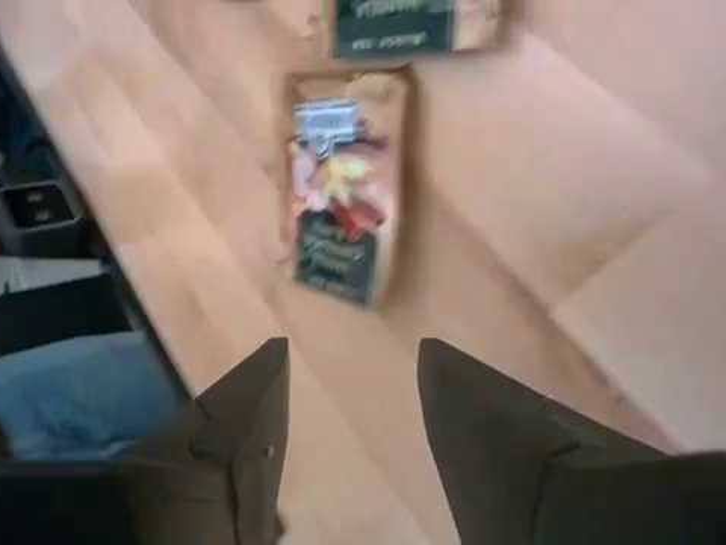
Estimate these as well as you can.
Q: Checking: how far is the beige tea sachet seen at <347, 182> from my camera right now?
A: 157 mm
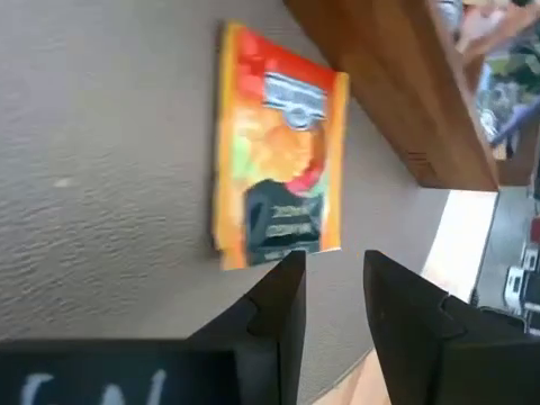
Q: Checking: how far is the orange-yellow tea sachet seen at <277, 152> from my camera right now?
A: 124 mm
